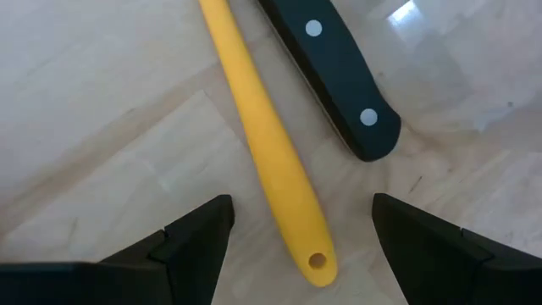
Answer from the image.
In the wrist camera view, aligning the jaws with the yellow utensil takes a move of 1 centimetre left and 3 centimetres up.
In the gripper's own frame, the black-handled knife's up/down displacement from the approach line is 5 centimetres up.
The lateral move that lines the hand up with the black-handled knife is 1 centimetre right.
